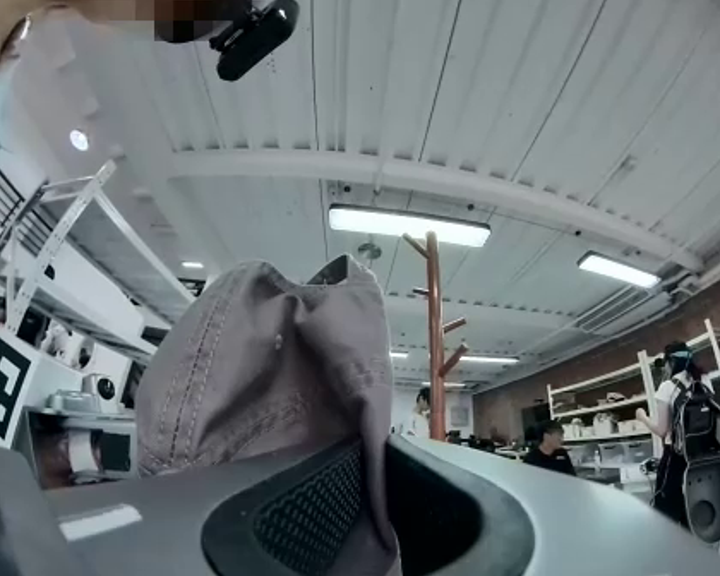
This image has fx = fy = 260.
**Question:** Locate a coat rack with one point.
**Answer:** [436, 336]

